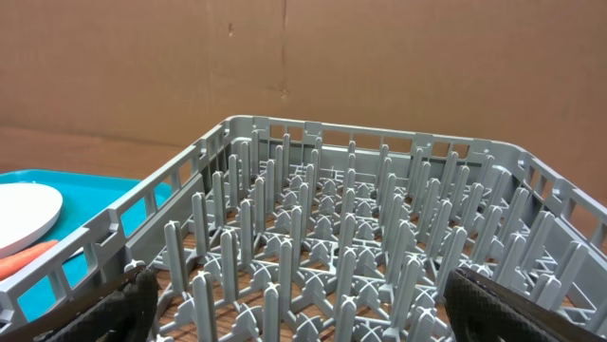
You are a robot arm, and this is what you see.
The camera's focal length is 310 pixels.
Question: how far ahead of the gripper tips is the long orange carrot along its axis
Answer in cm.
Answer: 17.1

